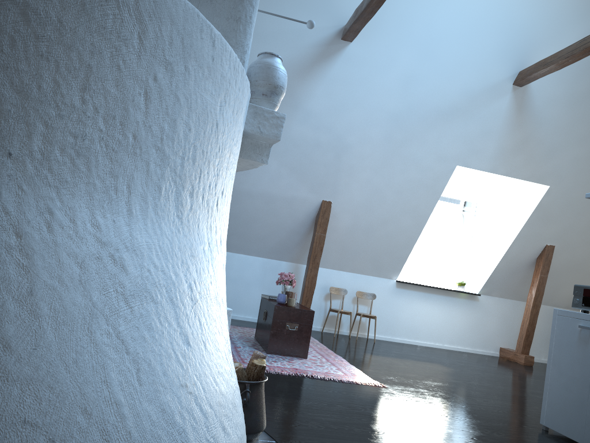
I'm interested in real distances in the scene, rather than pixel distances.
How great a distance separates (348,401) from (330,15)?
4.00m

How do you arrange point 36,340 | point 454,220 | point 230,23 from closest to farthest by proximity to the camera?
point 36,340, point 230,23, point 454,220

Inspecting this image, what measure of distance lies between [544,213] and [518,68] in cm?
236

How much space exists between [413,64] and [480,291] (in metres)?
4.12

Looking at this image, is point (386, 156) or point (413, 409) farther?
point (386, 156)

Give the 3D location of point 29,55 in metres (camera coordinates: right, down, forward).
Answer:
(-0.55, -0.34, 1.06)

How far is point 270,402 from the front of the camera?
11.1 ft

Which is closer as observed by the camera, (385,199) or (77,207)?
(77,207)

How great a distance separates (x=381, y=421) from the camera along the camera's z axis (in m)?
3.37

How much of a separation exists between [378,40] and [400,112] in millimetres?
964

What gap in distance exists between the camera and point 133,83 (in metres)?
1.27

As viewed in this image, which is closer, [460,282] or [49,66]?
[49,66]

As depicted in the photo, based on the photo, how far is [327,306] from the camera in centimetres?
780

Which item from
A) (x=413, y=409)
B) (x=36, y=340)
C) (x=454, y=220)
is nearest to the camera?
(x=36, y=340)

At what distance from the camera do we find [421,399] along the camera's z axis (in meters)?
4.23

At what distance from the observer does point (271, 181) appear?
6820 millimetres

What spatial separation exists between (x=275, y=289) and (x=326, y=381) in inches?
134

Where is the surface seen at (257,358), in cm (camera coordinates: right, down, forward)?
(-21, 75, 281)

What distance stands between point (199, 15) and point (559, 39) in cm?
571

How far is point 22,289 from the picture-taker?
0.96m

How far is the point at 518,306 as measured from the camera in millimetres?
8494

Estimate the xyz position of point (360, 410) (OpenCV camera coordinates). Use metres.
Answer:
(0.46, 1.32, 3.56)

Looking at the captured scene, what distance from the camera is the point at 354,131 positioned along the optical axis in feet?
21.1
